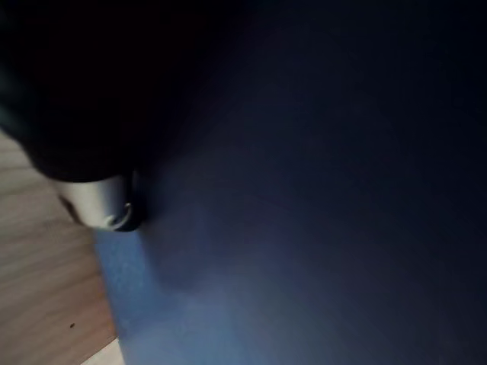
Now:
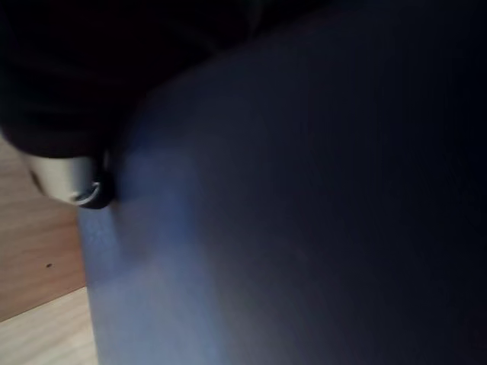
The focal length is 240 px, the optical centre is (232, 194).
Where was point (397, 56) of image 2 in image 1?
out of view
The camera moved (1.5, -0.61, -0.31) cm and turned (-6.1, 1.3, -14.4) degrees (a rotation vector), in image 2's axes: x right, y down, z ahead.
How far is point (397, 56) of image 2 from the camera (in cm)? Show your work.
Match in image 1: out of view, so can't triangulate
Depth ≈ 3.5 cm
